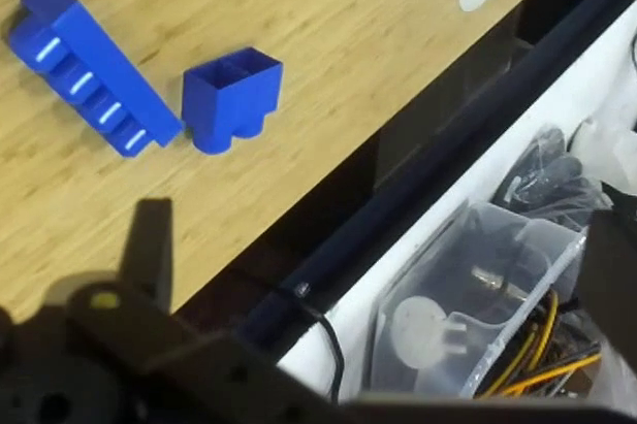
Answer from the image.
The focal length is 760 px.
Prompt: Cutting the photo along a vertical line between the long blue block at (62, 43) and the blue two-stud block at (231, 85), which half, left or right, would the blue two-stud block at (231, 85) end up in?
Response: right

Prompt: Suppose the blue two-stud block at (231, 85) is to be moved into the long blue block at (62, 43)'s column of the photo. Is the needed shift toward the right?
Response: no

